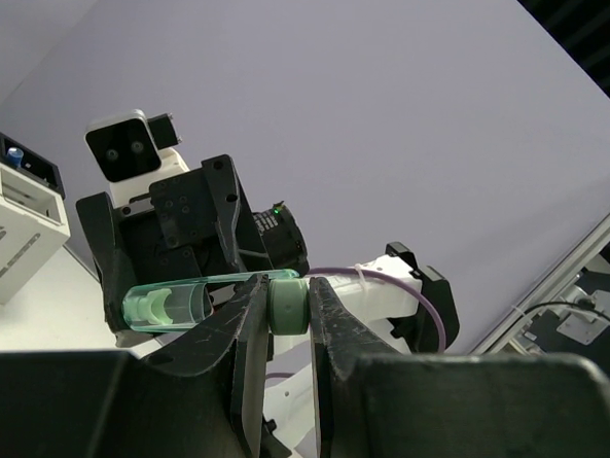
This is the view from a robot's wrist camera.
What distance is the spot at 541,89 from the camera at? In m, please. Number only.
0.770
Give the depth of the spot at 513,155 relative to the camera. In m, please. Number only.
0.772
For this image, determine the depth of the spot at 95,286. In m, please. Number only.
0.716
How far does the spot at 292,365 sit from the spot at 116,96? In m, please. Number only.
0.639
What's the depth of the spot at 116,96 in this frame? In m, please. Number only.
0.803
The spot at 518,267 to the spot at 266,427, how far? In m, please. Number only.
0.802
